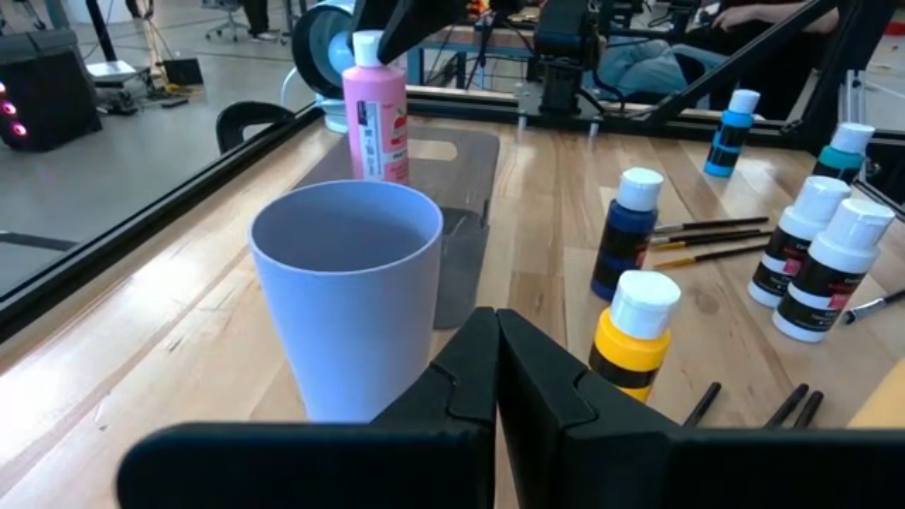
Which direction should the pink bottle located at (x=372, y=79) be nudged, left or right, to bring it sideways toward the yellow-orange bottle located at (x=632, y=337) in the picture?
right

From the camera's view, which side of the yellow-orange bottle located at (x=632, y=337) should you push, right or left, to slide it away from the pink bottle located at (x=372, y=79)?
left

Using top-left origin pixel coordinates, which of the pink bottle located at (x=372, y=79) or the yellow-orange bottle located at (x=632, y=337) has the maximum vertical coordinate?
the yellow-orange bottle

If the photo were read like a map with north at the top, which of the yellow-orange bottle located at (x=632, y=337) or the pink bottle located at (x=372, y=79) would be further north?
the pink bottle

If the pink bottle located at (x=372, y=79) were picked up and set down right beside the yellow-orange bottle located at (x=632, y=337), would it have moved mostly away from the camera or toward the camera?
toward the camera

